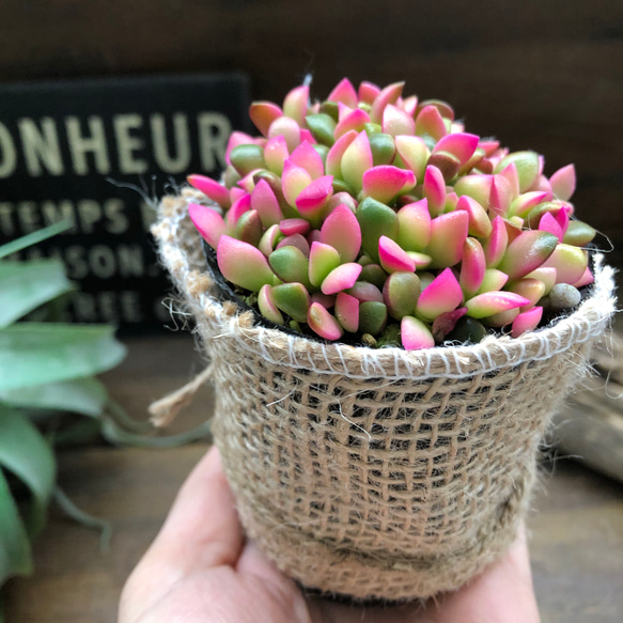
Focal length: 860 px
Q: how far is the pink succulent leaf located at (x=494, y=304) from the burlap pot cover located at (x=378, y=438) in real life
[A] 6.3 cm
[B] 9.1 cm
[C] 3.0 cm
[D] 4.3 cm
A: D
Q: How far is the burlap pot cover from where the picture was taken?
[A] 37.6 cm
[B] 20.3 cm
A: B
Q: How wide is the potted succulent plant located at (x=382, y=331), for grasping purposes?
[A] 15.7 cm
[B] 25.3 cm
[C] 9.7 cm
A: C
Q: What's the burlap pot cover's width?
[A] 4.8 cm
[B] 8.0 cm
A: B
